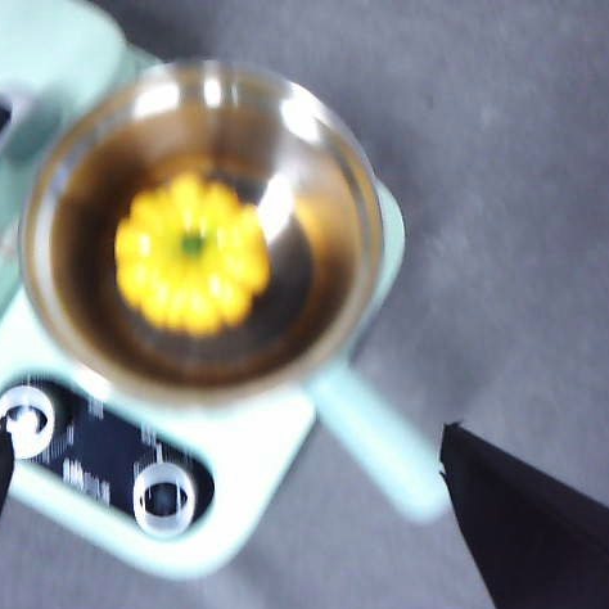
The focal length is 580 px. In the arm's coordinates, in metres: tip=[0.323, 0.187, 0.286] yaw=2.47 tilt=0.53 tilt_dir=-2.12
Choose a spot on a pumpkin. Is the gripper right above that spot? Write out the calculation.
Pumpkin: at (193, 252)
Where the gripper would land: (250, 416)
Error right in the picture ~ -0.027 m
Error up in the picture ~ 0.078 m
Picture right, in the arm's axes = (cos(yaw), sin(yaw)) = (cos(2.47), sin(2.47)) = (-0.783, 0.622)
Picture up, in the arm's axes = (-sin(yaw), cos(yaw)) = (-0.622, -0.783)
Move = error right * picture right + error up * picture up = -0.027 * (-0.783, 0.622) + 0.078 * (-0.622, -0.783) = (-0.027, -0.078) m
Goal = tip + move = (0.323, 0.187) + (-0.027, -0.078) = (0.296, 0.109) m
Distance to move = sqrt((-0.027)**2 + (-0.078)**2) = 0.083 m
Lined up (within 0.02 m)? 0.083 >= 0.02, so no
